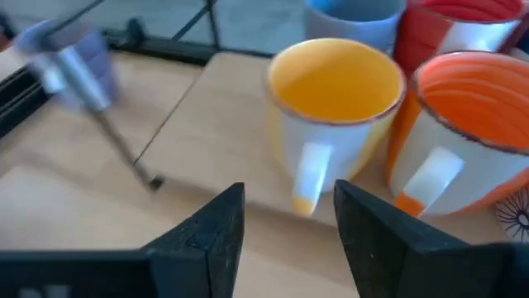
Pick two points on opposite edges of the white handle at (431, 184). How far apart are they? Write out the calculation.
Physical span ≈ 1.7 cm
Endpoints: (416, 172), (442, 193)
Apparent span = √((442 - 416)² + (193 - 172)²) = 33 px
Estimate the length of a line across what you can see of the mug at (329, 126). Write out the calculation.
Physical span ≈ 7.2 cm
Endpoints: (270, 129), (390, 123)
Apparent span = √((390 - 270)² + (129 - 123)²) = 120 px
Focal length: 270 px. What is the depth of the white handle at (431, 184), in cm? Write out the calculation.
Depth = focal length × physical span / apparent span = 270 × 1.7 / 33 = 13.9 cm
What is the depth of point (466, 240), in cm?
20.2
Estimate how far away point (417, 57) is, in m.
0.24
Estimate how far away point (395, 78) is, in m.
0.16
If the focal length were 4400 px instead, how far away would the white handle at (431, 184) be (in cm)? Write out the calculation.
Depth = focal length × physical span / apparent span = 4400 × 1.7 / 33 = 226.7 cm
